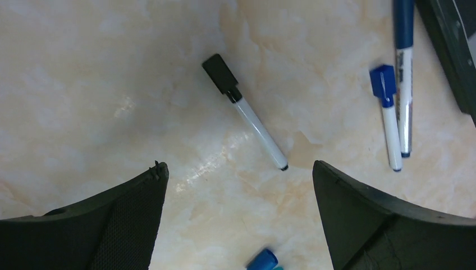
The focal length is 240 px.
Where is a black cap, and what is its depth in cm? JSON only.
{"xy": [214, 66], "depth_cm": 15.0}
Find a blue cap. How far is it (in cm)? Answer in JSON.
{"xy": [382, 74], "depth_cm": 18.1}
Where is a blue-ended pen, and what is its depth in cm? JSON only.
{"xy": [405, 91], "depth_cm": 19.3}
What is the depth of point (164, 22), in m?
0.146
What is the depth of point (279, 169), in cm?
19.5
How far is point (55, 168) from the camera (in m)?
0.163
